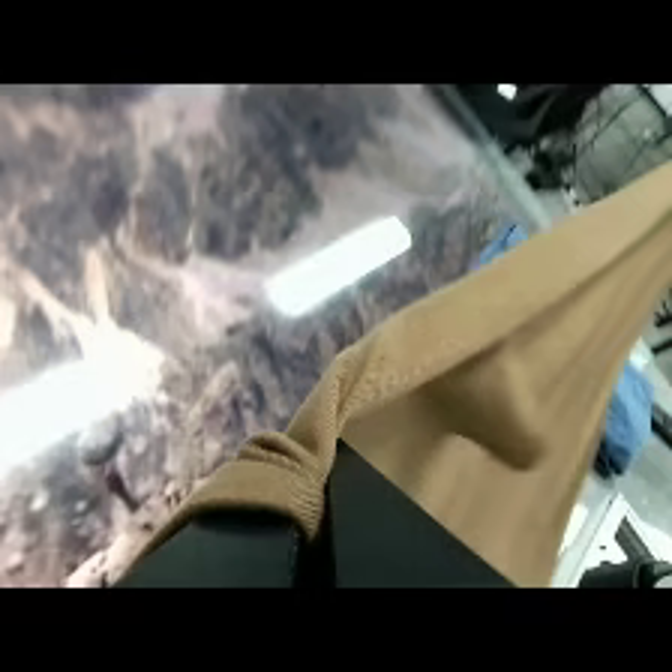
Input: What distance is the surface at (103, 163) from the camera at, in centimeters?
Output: 68.2
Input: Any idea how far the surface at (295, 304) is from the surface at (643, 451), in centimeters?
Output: 61.7
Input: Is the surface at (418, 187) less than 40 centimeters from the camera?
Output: No.
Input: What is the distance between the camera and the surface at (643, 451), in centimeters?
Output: 105.2
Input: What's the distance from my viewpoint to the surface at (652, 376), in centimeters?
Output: 115.3
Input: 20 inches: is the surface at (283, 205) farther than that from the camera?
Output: Yes.
